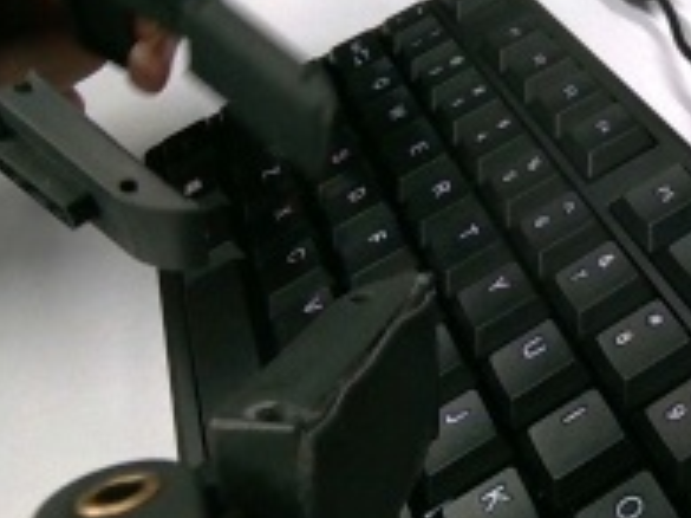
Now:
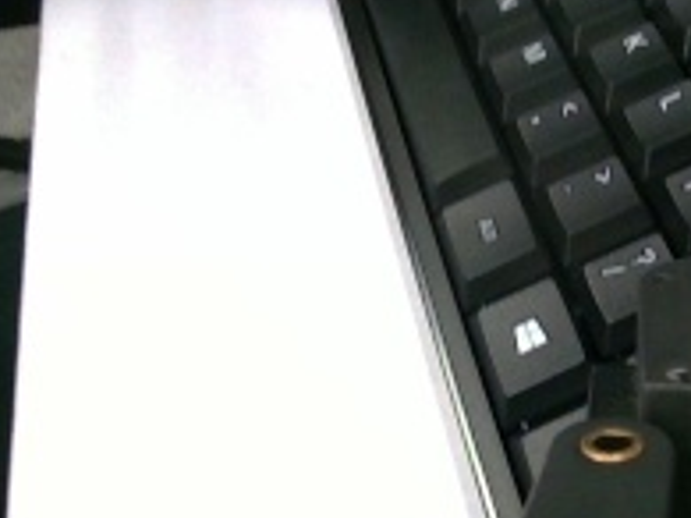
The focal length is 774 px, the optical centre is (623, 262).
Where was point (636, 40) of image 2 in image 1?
[491, 487]
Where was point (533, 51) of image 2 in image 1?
hidden
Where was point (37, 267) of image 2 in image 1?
out of view
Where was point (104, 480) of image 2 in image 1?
out of view
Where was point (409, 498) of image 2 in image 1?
out of view
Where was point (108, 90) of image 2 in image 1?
out of view
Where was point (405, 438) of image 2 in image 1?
out of view
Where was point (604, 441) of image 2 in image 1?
on the gripper
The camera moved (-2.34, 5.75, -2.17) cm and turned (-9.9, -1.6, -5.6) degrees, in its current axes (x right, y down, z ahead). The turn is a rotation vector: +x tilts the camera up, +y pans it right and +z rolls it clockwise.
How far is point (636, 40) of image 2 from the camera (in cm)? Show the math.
In image 1: (491, 487)
Lens distortion: small
Corrected for the turn = (491, 487) rotated by (9.9, 1.6, 5.6) degrees = (503, 335)
Parallax in y = 335 − 40 = 295 px
Pixels from centre = 335 − 262 = 73 px
Depth = (focal length × move down − pixels from centre × move ahead) / parallax = (774 × 5.75 − 73 × (-2.17)) / 295 = (4450.5 − (-158.41)) / 295 = 4608.91 / 295 = 15.6 cm
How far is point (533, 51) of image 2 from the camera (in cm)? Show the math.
In image 1: hidden, so can't triangulate
Estimated depth ≈ 16.1 cm
